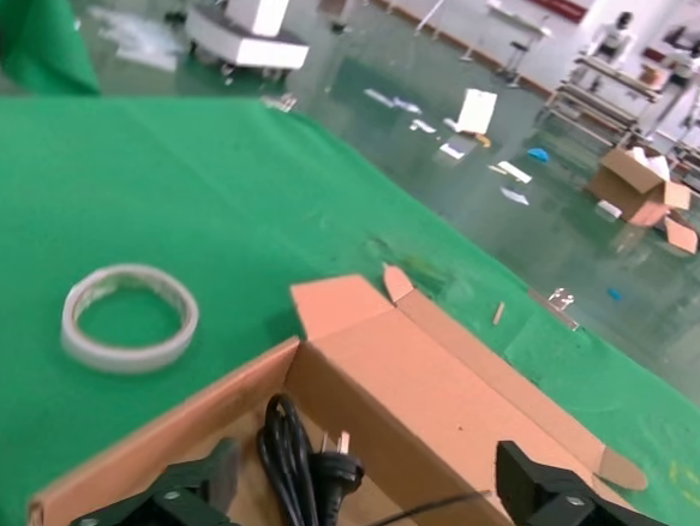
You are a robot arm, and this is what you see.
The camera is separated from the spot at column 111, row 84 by 2.24 metres.
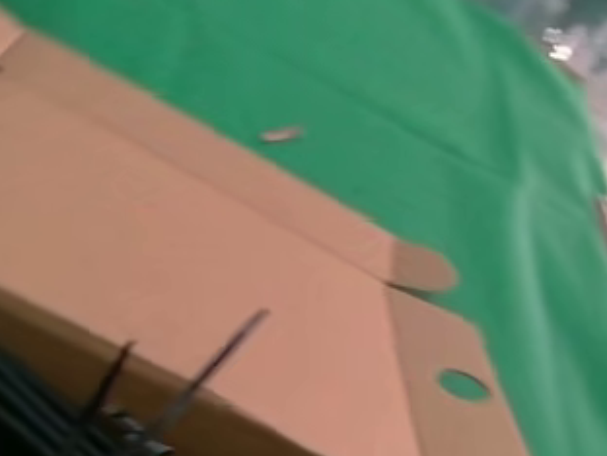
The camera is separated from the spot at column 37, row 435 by 0.24 metres.
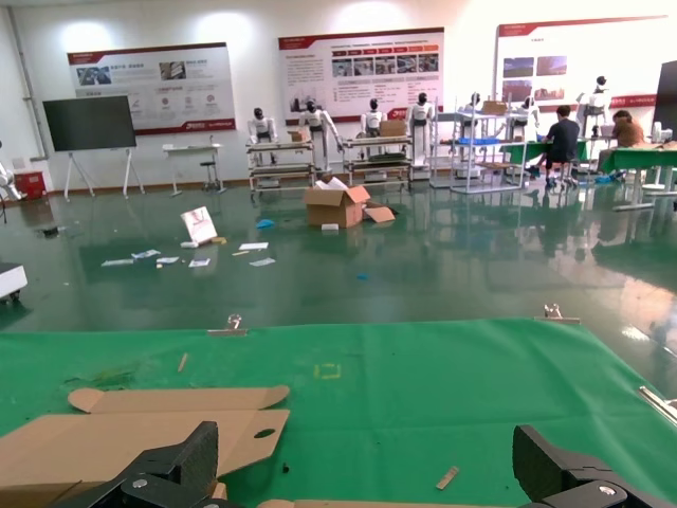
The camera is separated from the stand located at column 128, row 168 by 7.18 metres.
